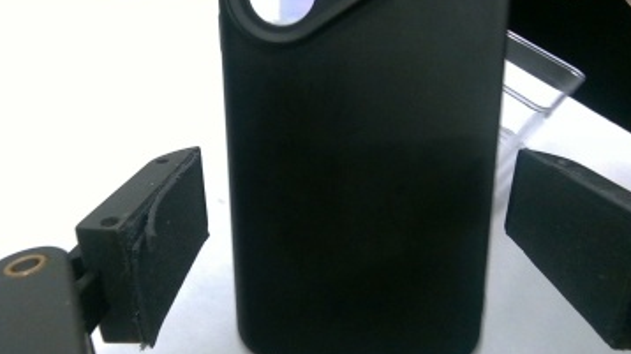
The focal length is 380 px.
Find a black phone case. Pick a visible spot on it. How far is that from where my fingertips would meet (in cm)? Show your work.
Where the fingertips would meet: pixel (351, 170), depth ≈ 11.2 cm
Black phone case: pixel (362, 88), depth ≈ 10.3 cm
Forward = object depth - fingertip depth = 10.3 - 11.2 = -0.9 cm
Right of the fingertips ≈ 0.2 cm
Down from the fingertips ≈ -2.2 cm
Total distance = sqrt(forward^2 + right^2 + down^2) = sqrt((-0.9)^2 + 0.2^2 + (-2.2)^2) = 2.4 cm
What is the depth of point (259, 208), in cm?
10.7
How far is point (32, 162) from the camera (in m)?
0.205
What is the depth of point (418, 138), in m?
0.094
